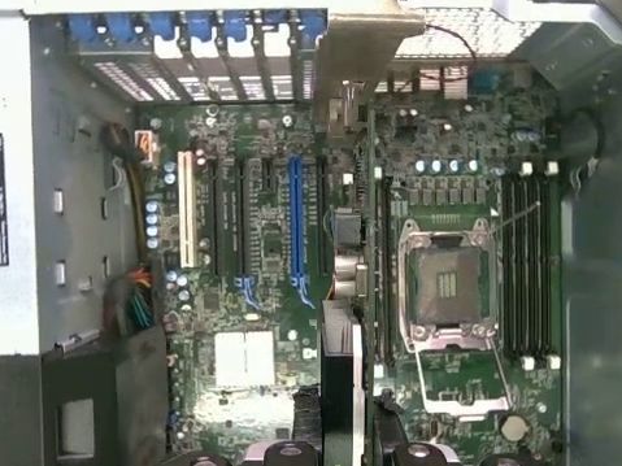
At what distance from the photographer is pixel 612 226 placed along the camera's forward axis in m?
0.327

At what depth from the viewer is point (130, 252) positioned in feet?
1.235

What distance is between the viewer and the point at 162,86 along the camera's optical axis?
34.8cm

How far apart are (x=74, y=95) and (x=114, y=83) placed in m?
0.046

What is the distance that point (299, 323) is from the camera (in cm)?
39.0

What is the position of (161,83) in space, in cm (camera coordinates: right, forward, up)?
(-9.9, 34.4, 9.9)

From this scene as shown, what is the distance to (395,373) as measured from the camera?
388mm

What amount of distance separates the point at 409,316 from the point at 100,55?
0.891 feet

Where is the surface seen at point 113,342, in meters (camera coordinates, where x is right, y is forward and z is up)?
(-0.115, 0.298, -0.064)

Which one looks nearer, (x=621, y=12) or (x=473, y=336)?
(x=621, y=12)

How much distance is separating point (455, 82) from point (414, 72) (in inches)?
1.19

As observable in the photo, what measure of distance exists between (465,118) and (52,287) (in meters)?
0.308

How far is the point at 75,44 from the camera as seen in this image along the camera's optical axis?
284 mm

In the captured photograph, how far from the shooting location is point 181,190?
0.378 meters

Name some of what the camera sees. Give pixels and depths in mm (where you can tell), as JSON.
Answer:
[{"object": "processor socket", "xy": [446, 288], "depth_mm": 391}, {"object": "bracket", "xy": [356, 53]}]

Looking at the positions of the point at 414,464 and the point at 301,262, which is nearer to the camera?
the point at 414,464

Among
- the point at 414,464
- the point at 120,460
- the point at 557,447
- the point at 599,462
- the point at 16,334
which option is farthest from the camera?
the point at 557,447

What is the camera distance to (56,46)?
0.275 meters
